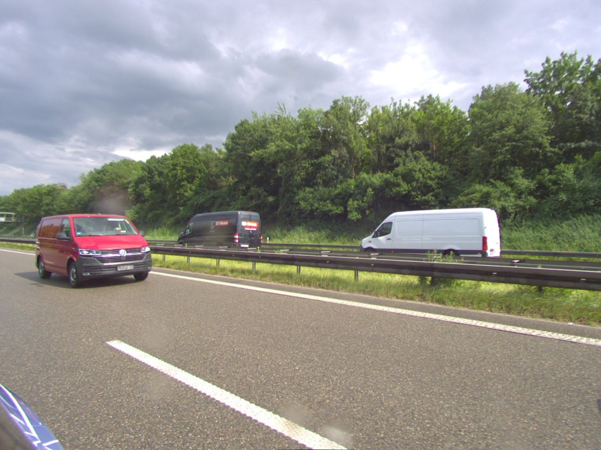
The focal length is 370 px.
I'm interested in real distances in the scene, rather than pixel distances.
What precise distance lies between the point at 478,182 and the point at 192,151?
50.7 m

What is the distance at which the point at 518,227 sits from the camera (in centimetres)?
1466

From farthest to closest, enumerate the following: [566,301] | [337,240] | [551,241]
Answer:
[337,240], [551,241], [566,301]

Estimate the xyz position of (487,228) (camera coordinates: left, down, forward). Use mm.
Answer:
(-7891, 167, 15466)

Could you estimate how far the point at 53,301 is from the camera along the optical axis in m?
8.40

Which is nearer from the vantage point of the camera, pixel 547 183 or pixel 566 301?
pixel 566 301

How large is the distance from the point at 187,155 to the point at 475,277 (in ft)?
225

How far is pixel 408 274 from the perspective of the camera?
7.81m

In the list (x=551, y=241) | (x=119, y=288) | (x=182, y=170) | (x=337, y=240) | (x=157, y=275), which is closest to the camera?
(x=119, y=288)

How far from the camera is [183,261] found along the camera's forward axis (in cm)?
1734

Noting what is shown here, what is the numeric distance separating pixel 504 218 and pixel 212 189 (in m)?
61.4

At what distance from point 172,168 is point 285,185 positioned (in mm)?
30836

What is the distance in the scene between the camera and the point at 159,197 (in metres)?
79.8

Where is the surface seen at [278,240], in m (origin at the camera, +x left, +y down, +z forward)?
(1.12, 0.74, 18.90)

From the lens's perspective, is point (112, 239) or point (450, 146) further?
point (450, 146)

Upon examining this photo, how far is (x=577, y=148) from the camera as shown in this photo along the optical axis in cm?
3237

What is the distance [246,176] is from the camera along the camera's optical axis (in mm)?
61176

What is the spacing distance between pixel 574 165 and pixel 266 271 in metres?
29.5

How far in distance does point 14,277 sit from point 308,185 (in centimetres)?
3881

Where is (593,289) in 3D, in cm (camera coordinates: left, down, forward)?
(-455, 98, 562)

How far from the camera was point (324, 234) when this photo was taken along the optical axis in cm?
4266

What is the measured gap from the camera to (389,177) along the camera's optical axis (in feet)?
128

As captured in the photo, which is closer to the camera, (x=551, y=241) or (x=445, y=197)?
(x=551, y=241)
